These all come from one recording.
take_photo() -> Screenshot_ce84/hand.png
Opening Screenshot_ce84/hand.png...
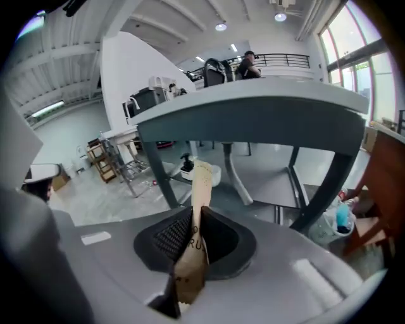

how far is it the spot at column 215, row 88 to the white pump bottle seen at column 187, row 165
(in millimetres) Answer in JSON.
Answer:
{"answer_mm": 379}
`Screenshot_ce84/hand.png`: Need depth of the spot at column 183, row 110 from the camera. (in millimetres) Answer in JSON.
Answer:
{"answer_mm": 210}
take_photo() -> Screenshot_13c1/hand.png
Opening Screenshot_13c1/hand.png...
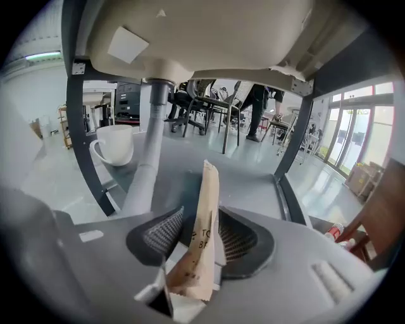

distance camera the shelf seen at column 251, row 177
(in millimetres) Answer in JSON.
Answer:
{"answer_mm": 241}
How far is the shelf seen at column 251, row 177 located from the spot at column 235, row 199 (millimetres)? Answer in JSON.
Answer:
{"answer_mm": 105}
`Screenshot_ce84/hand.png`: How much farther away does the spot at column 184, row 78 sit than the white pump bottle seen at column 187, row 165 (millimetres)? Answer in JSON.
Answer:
{"answer_mm": 2811}
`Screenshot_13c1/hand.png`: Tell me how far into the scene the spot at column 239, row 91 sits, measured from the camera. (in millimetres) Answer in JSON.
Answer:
{"answer_mm": 591}
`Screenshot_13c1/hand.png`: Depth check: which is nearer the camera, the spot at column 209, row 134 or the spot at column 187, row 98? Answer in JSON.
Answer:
{"answer": "spot at column 187, row 98"}
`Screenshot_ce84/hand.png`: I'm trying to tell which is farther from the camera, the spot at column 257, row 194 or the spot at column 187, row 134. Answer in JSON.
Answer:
{"answer": "spot at column 257, row 194"}
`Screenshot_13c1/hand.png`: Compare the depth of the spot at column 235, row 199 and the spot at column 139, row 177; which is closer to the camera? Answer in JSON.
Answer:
{"answer": "spot at column 139, row 177"}
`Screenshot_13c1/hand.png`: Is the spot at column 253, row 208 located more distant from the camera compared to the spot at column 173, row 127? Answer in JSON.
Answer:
{"answer": false}
